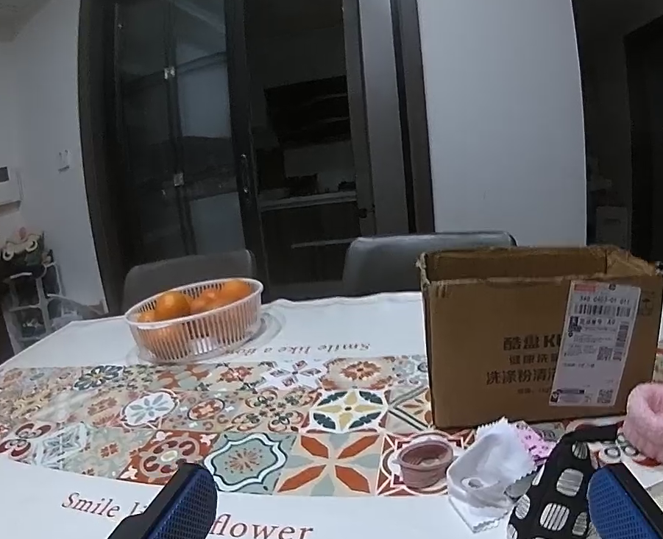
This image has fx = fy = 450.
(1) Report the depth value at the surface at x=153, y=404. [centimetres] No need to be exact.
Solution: That's 55 centimetres.
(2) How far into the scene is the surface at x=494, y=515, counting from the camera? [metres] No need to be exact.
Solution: The camera is 0.28 metres from the surface at x=494, y=515.
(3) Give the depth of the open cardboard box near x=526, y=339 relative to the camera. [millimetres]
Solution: 369 millimetres, roughly.
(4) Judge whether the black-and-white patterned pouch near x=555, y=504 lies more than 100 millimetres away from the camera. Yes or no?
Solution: yes
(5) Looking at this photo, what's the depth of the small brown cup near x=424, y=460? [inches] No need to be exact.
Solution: Around 14 inches.
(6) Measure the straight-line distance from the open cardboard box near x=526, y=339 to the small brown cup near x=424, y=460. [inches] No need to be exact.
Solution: They're about 6 inches apart.
